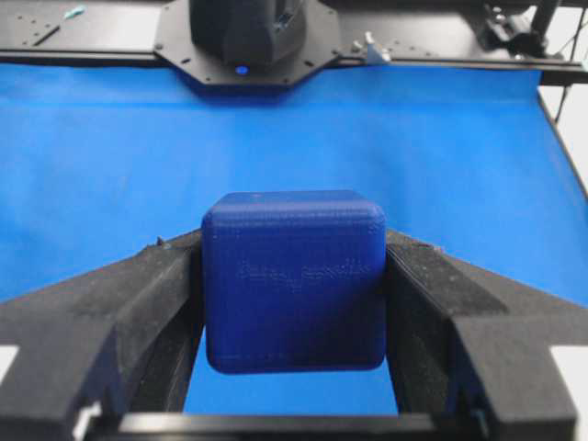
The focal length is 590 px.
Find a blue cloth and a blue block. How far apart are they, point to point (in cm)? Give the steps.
Blue cloth: pixel (117, 156), depth ≈ 54.0 cm
Blue block: pixel (295, 259), depth ≈ 13.4 cm
Gap in the image plane ≈ 17.0 cm
Depth gap = 54.0 − 13.4 = 40.6 cm
Total distance = √(gap in the image plane² + depth gap²) = √(17.0² + 40.6²) = 44.0 cm
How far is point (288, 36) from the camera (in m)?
0.60
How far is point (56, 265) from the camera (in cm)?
46.2
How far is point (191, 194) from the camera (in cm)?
51.5
